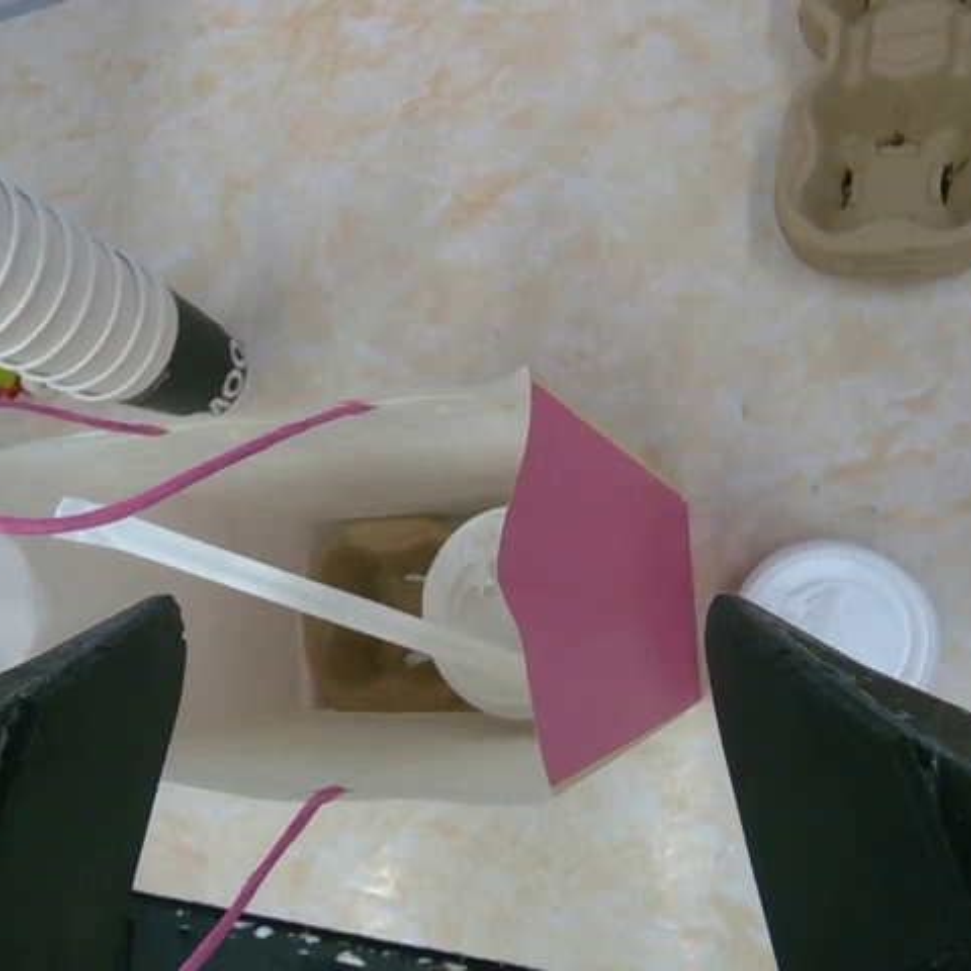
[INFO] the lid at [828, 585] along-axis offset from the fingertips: 15.0 cm.
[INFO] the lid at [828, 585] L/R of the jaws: Right.
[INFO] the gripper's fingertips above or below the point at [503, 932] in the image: Above.
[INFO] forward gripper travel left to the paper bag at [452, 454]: 14.5 cm.
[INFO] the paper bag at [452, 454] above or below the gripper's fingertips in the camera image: Above.
